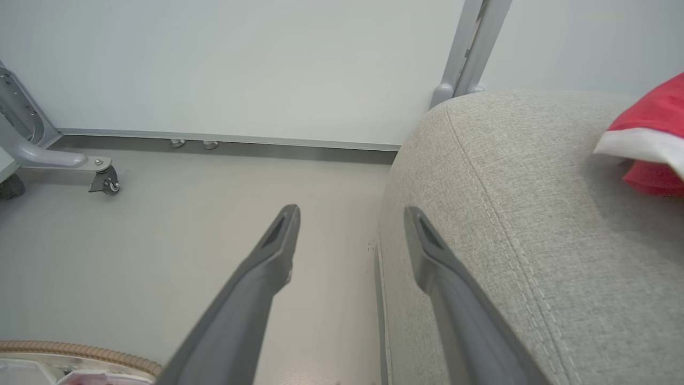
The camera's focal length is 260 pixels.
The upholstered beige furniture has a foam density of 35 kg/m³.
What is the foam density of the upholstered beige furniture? The foam density of the upholstered beige furniture is 35 kg/m³.
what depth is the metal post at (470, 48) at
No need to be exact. 50 centimetres
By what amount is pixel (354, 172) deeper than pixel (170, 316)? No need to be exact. 25 centimetres
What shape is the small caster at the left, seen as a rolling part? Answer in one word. Round
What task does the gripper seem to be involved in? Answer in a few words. Possibly picking up red and white cloth
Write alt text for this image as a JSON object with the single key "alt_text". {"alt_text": "Two grey gripper fingers above a pale floor, beside a beige fabric-covered piece of furniture with red and white cloth on it and white panels behind"}
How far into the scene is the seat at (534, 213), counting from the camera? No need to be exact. 17 centimetres
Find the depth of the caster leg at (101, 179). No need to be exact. 57 centimetres
